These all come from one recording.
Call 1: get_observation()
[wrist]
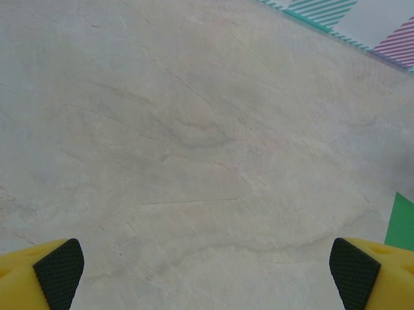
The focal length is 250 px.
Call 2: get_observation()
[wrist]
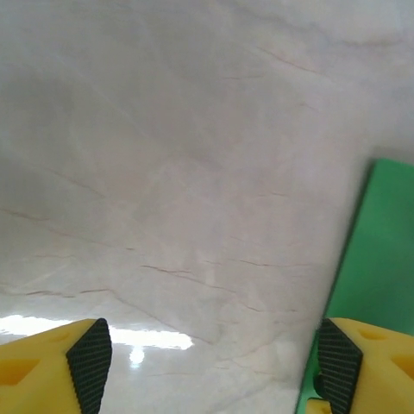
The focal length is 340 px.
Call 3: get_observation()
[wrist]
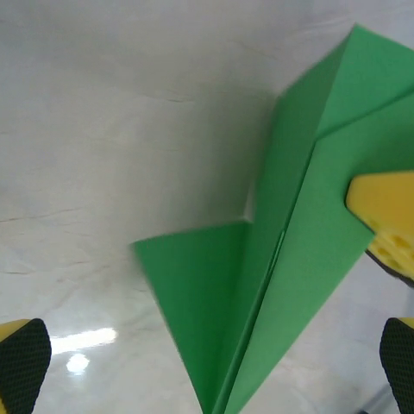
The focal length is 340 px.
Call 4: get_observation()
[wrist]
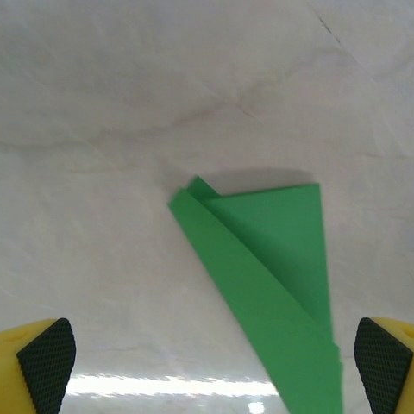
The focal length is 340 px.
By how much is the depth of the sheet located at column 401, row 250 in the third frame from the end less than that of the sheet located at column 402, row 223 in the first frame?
12.1 centimeters

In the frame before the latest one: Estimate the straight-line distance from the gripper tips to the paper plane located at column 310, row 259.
Approximately 7.4 centimeters

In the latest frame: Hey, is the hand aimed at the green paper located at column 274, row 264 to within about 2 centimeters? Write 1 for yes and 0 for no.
0

